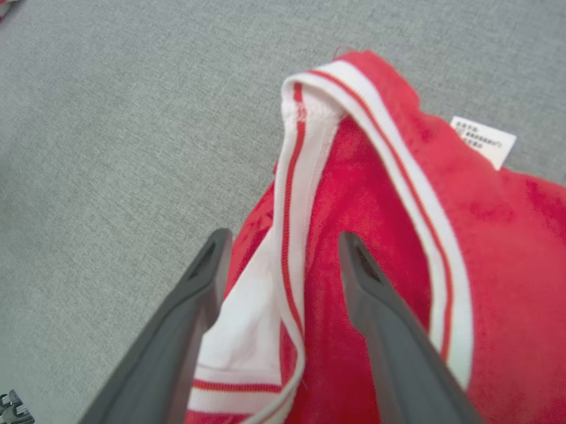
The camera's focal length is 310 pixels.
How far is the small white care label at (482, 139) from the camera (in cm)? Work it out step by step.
True size: about 2.8 cm
Endpoints: (451, 123), (508, 153)
Size in the image = sqrt((508 - 451)^2 + (153 - 123)^2) = 64 px
Depth = focal length * true size / size in the image = 310 * 2.8 / 64 = 13.6 cm
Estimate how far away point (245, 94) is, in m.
0.17
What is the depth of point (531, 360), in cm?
11.1
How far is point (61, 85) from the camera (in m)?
0.22
